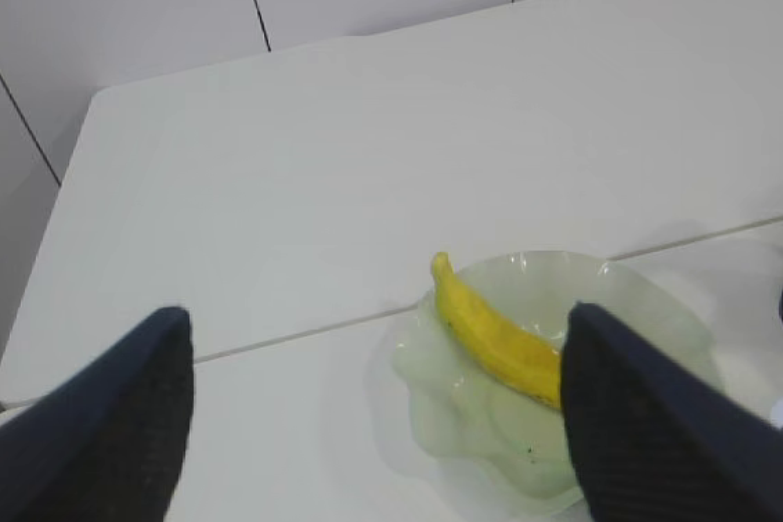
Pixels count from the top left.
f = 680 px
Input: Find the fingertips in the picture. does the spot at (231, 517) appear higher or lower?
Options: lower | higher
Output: lower
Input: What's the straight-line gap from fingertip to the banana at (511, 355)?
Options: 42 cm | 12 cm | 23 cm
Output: 42 cm
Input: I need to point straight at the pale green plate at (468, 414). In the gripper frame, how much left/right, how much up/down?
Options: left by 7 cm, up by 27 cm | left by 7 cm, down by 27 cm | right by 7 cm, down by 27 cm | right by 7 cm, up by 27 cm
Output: right by 7 cm, down by 27 cm
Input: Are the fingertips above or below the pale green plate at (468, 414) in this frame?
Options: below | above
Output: above
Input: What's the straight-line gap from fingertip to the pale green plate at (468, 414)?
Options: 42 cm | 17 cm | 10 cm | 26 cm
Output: 42 cm
